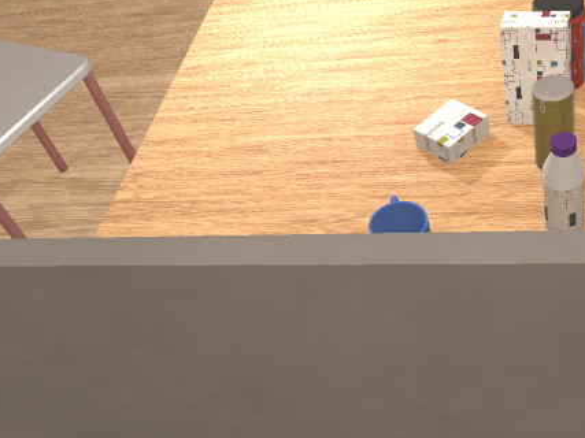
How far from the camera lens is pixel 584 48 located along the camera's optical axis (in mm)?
1124

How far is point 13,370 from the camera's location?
53.2 centimetres

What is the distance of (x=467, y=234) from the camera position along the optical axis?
365mm

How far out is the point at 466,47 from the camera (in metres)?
1.314

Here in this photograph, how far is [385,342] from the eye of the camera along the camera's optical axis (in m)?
0.415

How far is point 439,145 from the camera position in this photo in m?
1.121

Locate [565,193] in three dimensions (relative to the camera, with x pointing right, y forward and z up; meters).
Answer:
(0.328, 0.924, 0.031)

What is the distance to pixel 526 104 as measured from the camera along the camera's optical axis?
1.118 m

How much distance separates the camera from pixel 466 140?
1.121 meters

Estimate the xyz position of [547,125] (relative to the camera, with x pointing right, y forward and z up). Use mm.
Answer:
(331, 1001, 122)

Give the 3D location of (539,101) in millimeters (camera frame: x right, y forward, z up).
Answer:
(314, 983, 150)

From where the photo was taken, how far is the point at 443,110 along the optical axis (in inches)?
45.73
